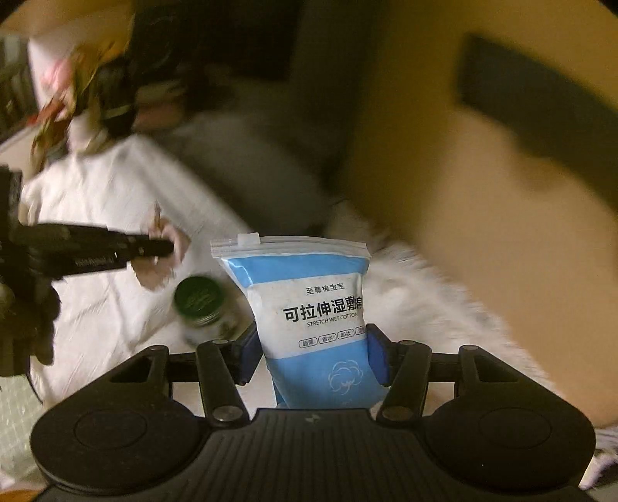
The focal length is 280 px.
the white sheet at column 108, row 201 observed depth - 49 cm
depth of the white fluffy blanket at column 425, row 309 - 33 cm
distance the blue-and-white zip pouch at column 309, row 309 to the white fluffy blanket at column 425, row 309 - 26 cm
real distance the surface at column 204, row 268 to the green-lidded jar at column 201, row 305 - 11 cm
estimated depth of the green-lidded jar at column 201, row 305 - 32 cm
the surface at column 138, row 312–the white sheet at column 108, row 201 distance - 30 cm
